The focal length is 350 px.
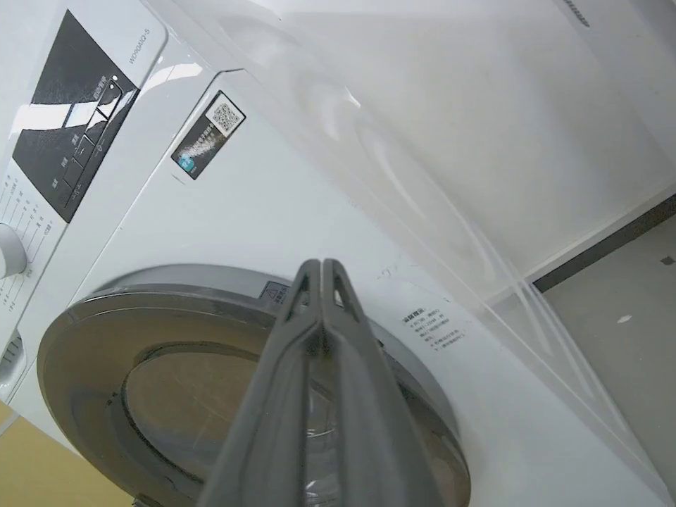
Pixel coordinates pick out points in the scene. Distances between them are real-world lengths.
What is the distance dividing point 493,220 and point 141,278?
0.71 m

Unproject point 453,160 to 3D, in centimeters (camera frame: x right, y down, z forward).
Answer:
(23.9, -19.6, 73.1)

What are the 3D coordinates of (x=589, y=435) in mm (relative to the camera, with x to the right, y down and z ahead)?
(245, 178, 345)

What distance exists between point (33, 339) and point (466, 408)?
1.774ft

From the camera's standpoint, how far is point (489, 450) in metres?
0.37

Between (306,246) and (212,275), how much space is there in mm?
89

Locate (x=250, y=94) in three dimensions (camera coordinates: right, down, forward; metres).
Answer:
(-0.062, -0.113, 0.238)

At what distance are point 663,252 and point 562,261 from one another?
0.569 feet

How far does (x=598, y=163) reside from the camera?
696 mm

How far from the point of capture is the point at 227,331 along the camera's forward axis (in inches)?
10.92

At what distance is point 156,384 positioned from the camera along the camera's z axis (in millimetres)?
385

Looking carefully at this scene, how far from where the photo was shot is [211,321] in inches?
10.71

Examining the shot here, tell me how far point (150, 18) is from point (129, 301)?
21.6 cm

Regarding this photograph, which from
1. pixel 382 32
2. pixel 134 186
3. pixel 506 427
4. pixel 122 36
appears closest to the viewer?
pixel 122 36

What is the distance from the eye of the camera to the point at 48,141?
0.28 metres

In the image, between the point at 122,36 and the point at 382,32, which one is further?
the point at 382,32

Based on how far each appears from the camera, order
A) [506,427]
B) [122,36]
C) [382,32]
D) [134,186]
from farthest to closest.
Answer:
[382,32], [506,427], [134,186], [122,36]

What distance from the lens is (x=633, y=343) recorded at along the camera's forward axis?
24.74 inches

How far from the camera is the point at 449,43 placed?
64.0cm

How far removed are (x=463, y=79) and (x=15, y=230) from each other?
74.0cm

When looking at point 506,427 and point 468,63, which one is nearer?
point 506,427

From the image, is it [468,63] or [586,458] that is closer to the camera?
[586,458]

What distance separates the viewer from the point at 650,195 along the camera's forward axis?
2.338 ft
